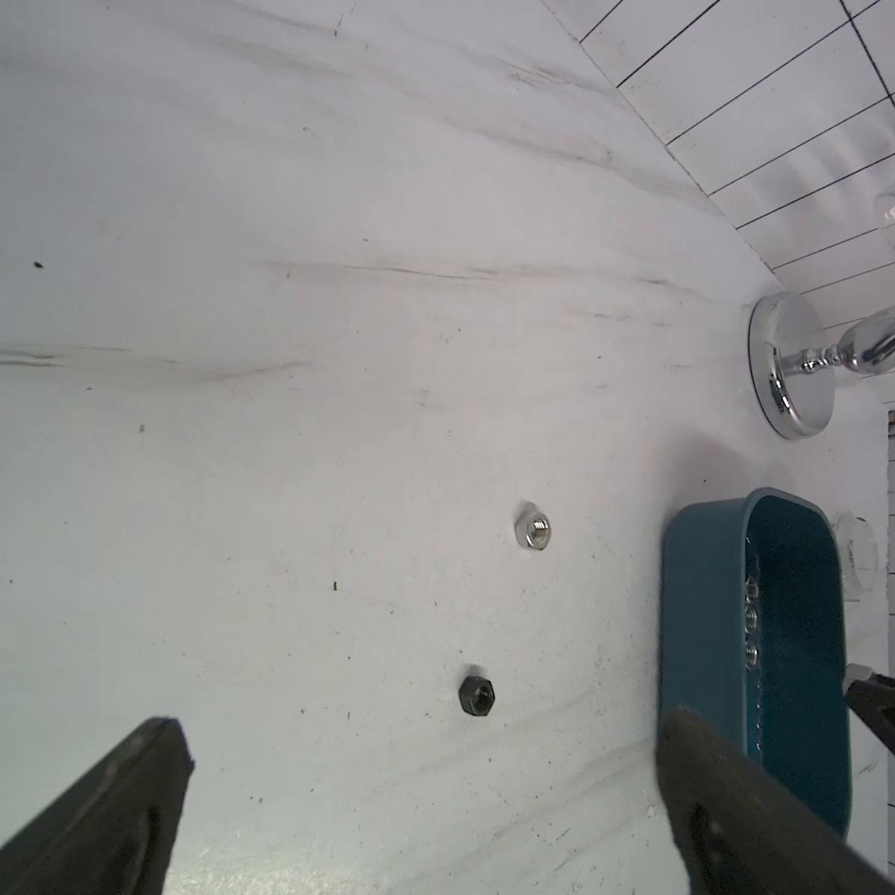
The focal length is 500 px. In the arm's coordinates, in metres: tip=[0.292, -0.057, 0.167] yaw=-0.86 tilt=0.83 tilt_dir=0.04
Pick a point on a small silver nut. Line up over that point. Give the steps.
Small silver nut: at (534, 526)
Going straight down, the gripper lands at: (205, 617)
Offset right in the image ~ 0.200 m
Offset up in the image ~ 0.036 m
Image right, in the arm's axes = (cos(yaw), sin(yaw)) = (cos(-0.86), sin(-0.86)) = (0.652, -0.758)
Image up, in the arm's axes = (-sin(yaw), cos(yaw)) = (0.758, 0.652)
Move = offset right * image right + offset up * image up = 0.200 * (0.652, -0.758) + 0.036 * (0.758, 0.652) = (0.158, -0.128) m
New position = tip + move = (0.292, -0.057) + (0.158, -0.128) = (0.450, -0.185) m
Length of the move = sqrt(0.158**2 + (-0.128)**2) = 0.203 m
Lined up to begin with (within 0.02 m)? 0.203 >= 0.02, so no
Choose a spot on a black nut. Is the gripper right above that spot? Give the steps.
Black nut: at (474, 694)
Going straight down, the gripper lands at: (205, 617)
Offset right in the image ~ 0.146 m
Offset up in the image ~ -0.052 m
Image right, in the arm's axes = (cos(yaw), sin(yaw)) = (cos(-0.86), sin(-0.86)) = (0.652, -0.758)
Image up, in the arm's axes = (-sin(yaw), cos(yaw)) = (0.758, 0.652)
Move = offset right * image right + offset up * image up = 0.146 * (0.652, -0.758) + (-0.052) * (0.758, 0.652) = (0.056, -0.145) m
New position = tip + move = (0.292, -0.057) + (0.056, -0.145) = (0.348, -0.202) m
Length of the move = sqrt(0.056**2 + (-0.145)**2) = 0.155 m
Lined up (within 0.02 m)? 0.155 >= 0.02, so no
